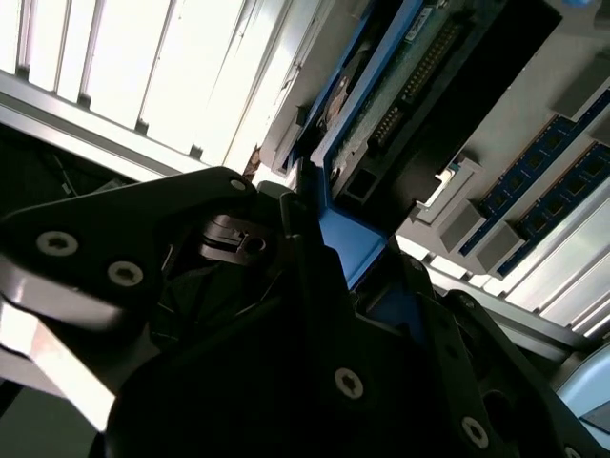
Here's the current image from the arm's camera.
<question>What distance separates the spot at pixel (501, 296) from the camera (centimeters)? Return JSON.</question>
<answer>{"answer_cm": 32.8}</answer>
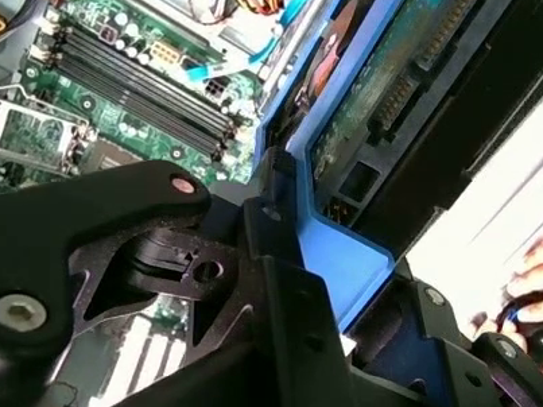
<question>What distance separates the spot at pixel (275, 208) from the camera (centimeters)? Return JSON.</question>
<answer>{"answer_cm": 12.4}</answer>
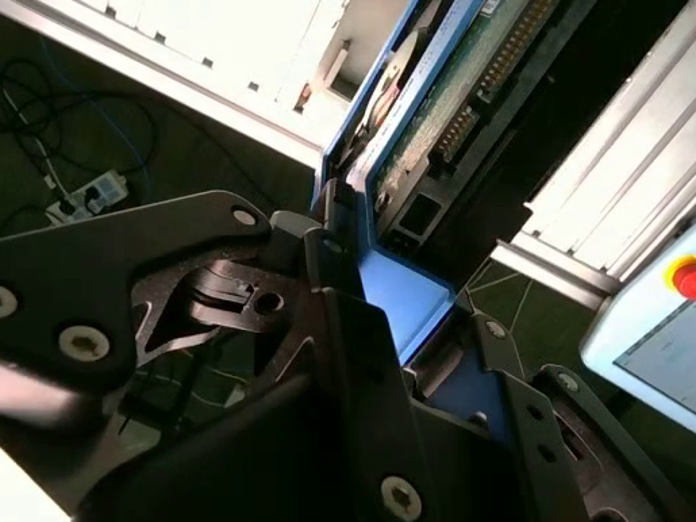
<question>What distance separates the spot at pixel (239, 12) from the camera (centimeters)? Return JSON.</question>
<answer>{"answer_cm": 40.8}</answer>
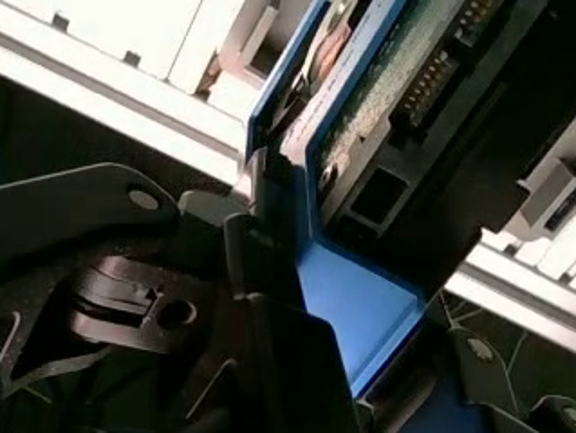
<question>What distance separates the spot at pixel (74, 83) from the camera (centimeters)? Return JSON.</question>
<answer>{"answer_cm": 38.2}</answer>
